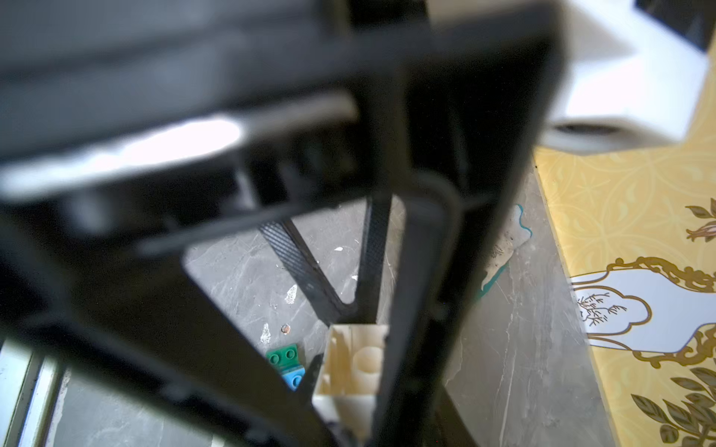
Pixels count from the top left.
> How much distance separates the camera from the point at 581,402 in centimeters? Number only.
42
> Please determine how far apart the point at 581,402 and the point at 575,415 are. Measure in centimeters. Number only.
3
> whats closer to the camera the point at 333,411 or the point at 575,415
point at 333,411
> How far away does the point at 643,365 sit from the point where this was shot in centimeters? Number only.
41
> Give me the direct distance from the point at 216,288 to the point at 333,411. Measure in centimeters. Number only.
28
